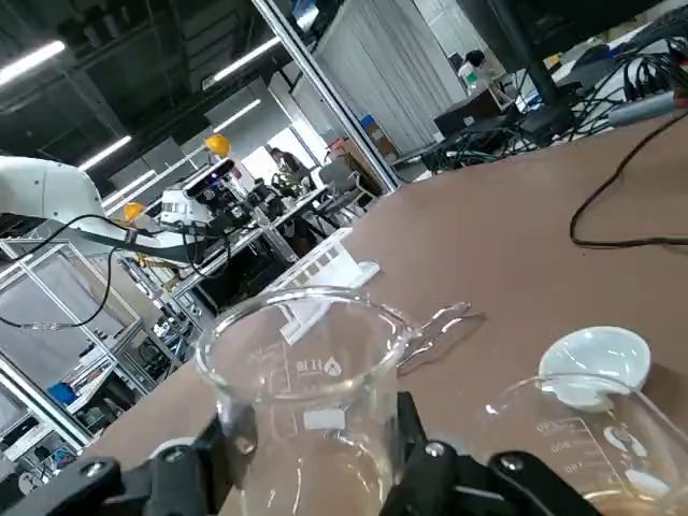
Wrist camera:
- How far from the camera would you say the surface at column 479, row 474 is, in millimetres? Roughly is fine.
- about 102 millimeters
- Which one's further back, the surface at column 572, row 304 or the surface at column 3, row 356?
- the surface at column 3, row 356
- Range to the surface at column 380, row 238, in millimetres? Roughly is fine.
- about 964 millimeters
